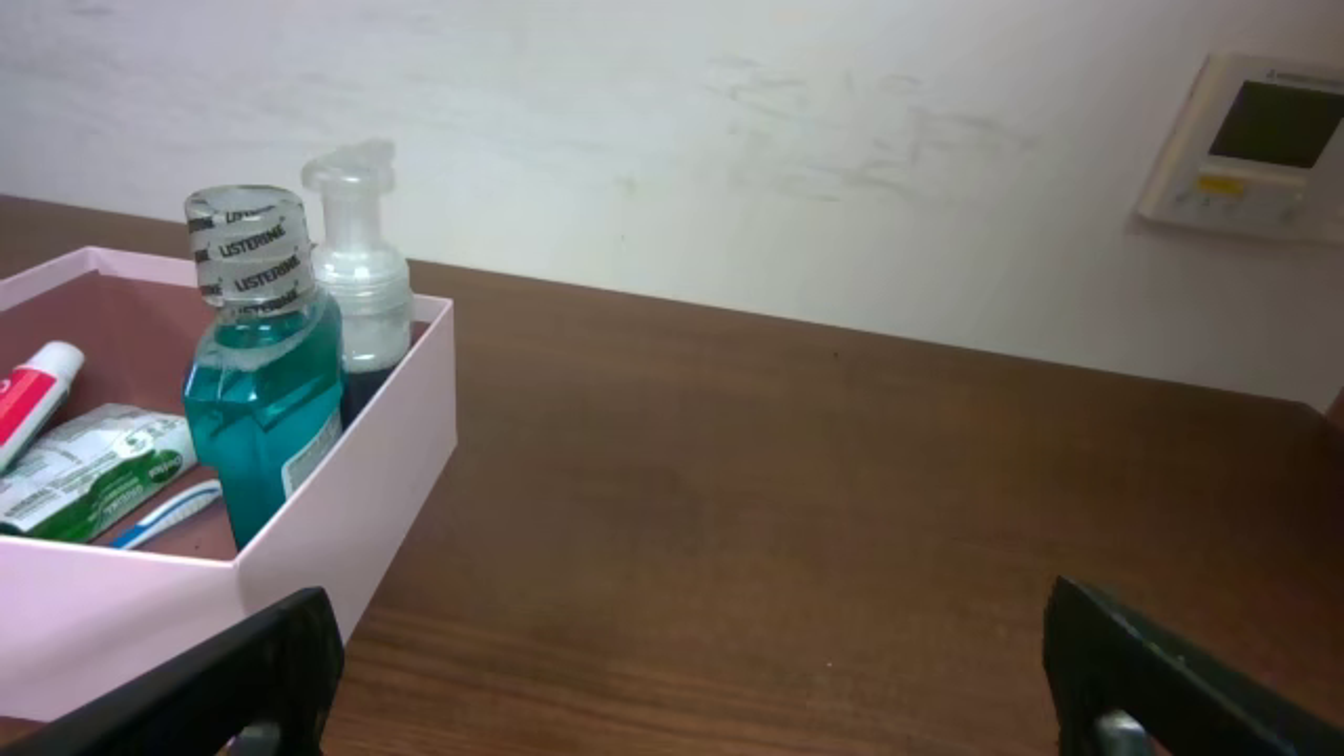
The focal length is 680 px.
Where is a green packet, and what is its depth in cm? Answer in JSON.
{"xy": [106, 460], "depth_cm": 30.4}
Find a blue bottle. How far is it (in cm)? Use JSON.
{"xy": [263, 376], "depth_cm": 20.8}
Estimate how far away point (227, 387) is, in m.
0.204
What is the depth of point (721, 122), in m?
0.555
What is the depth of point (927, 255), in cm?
59.2
